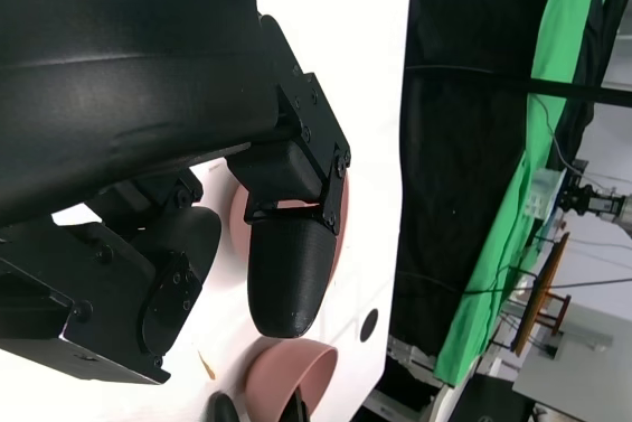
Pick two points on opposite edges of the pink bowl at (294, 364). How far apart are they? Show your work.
True size ~ 11.9 cm
Edge pixels: (247, 409), (336, 349)
Apparent size = sqrt((336 - 247)**2 + (409 - 349)**2) = 107 px
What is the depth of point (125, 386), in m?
0.327
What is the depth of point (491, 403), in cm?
154.0
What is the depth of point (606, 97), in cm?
72.5
